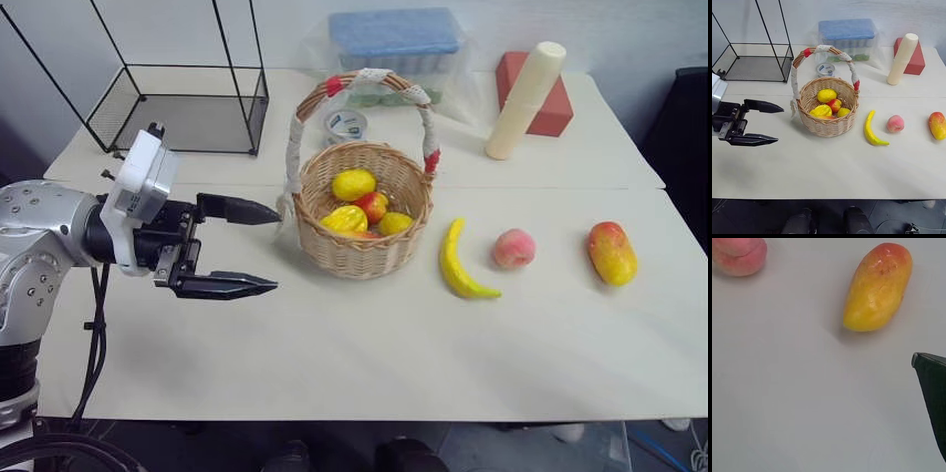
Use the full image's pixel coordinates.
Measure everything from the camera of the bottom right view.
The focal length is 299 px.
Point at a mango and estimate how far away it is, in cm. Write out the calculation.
Pixel: (876, 286)
Endpoints: (851, 279), (903, 297)
Span in pixels = sqrt((903 - 851)^2 + (297 - 279)^2) = 55 px
True span ≈ 5.0 cm
Depth = focal length * true span / span in pixels = 299 * 5.0 / 55 = 27.2 cm
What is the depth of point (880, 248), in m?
0.288
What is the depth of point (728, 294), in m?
0.319
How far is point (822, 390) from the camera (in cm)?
25.7
